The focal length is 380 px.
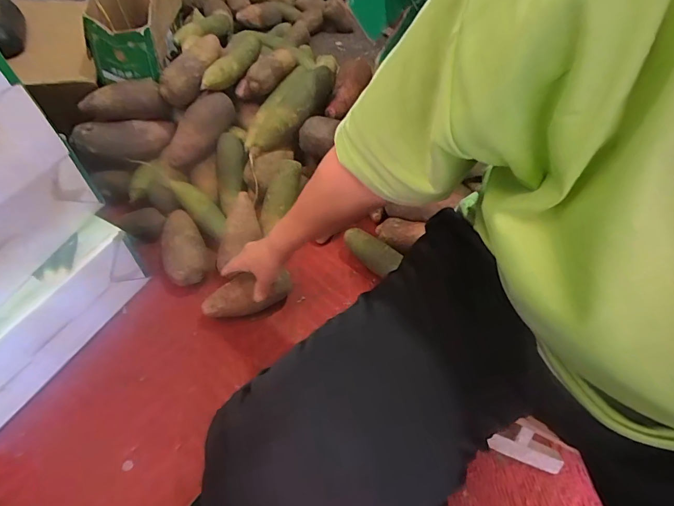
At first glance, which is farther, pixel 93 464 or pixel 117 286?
pixel 117 286

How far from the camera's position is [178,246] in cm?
67.8

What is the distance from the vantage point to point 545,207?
20.8cm

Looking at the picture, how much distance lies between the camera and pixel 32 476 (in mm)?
531

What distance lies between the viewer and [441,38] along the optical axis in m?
0.226

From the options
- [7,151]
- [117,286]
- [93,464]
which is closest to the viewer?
[7,151]

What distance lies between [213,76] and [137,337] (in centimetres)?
51.6

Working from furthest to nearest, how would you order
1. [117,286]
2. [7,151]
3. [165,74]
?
[165,74], [117,286], [7,151]

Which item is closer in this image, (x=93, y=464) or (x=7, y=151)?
(x=7, y=151)

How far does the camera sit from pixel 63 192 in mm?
577

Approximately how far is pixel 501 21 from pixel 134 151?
2.586 feet

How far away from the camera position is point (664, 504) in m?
0.286

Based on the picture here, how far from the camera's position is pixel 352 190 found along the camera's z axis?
0.388 m

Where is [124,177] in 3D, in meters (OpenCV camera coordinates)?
(-0.452, -0.159, 0.812)

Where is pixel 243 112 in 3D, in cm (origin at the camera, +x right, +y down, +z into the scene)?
(-20.1, -30.2, 82.8)

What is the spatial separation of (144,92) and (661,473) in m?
0.928

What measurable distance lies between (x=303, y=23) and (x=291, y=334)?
104.0 centimetres

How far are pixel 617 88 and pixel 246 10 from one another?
51.95 inches

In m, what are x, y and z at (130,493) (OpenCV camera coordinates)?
(-0.295, 0.345, 0.531)

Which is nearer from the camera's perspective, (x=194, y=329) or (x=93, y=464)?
(x=93, y=464)

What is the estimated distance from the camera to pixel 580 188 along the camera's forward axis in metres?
0.191

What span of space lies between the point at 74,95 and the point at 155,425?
2.140 ft

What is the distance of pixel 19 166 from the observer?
46.4 centimetres
